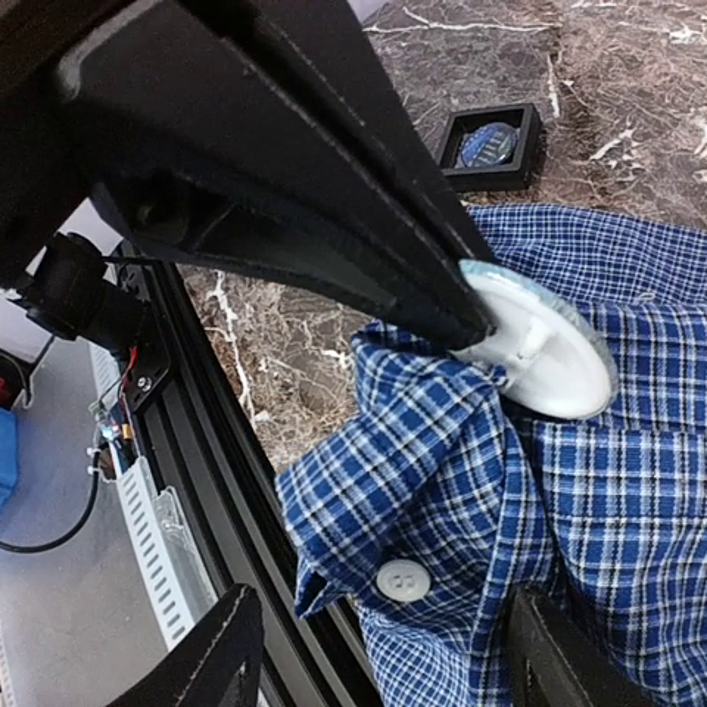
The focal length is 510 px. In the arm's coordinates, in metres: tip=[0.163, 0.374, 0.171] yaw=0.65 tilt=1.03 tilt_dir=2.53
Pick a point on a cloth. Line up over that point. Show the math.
Cloth: at (688, 522)
Going straight down, the gripper lands at: (418, 609)
Offset right in the picture ≈ 0.062 m
Offset up in the picture ≈ 0.012 m
Picture right, in the arm's axes = (cos(yaw), sin(yaw)) = (cos(0.65), sin(0.65)) = (0.796, 0.605)
Picture up, in the arm's axes = (-sin(yaw), cos(yaw)) = (-0.605, 0.796)
Move = offset right × picture right + offset up × picture up = 0.062 × (0.796, 0.605) + 0.012 × (-0.605, 0.796) = (0.042, 0.047) m
New position = tip + move = (0.163, 0.374) + (0.042, 0.047) = (0.205, 0.421) m
Length of the move = √(0.042² + 0.047²) = 0.063 m
Already lined up (within 0.02 m)? 0.063 ≥ 0.02, so no
